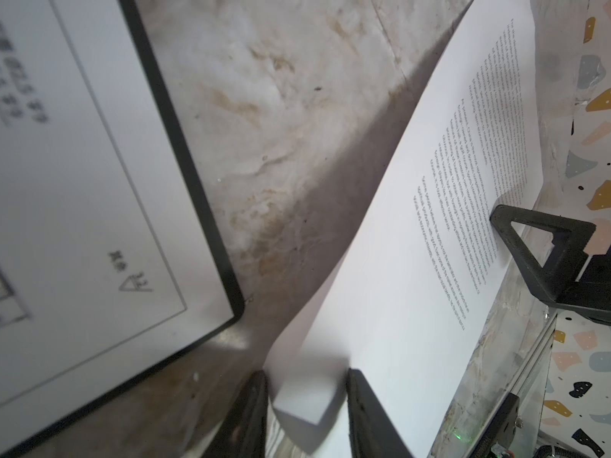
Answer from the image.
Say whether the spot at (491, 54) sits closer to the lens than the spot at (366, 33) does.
no

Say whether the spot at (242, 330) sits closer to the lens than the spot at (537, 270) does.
yes

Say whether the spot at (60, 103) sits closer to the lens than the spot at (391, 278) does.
yes

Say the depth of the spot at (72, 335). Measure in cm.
6.1

